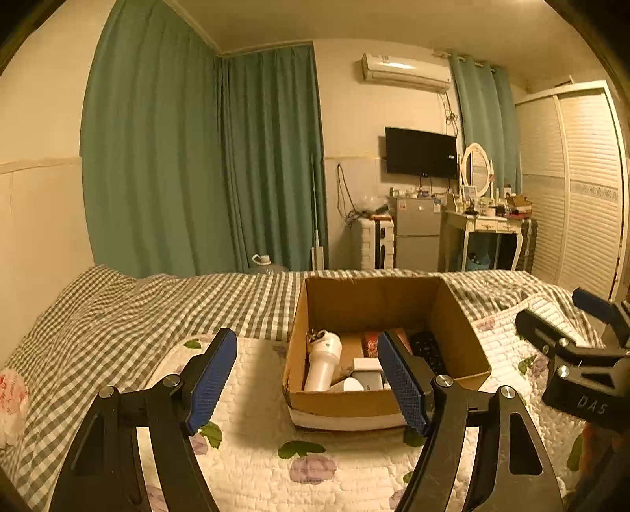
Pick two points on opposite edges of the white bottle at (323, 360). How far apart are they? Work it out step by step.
True span ~ 4.3 cm
Opposite edges: (308, 360), (340, 362)
Apparent span = sqrt((340 - 308)**2 + (362 - 360)**2) = 32 px
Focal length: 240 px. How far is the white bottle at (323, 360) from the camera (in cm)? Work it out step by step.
Distance = focal length * true span / apparent span = 240 * 4.3 / 32 = 32.2 cm
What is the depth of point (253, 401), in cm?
27.7
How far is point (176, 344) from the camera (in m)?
0.343
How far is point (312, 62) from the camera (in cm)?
169.1
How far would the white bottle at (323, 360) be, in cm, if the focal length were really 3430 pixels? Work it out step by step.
Distance = focal length * true span / apparent span = 3430 * 4.3 / 32 = 460.9 cm
